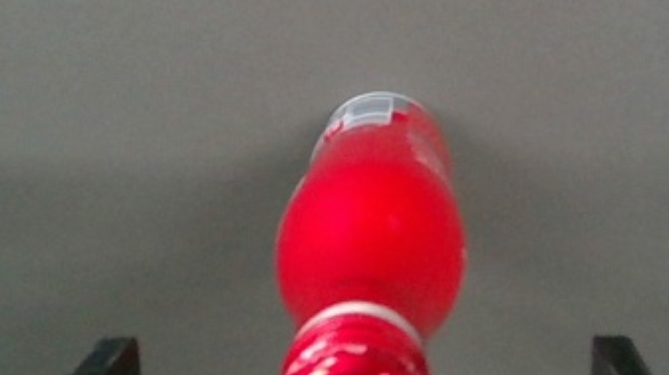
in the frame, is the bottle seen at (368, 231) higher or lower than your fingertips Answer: higher
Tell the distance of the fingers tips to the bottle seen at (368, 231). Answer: roughly 0.034 m
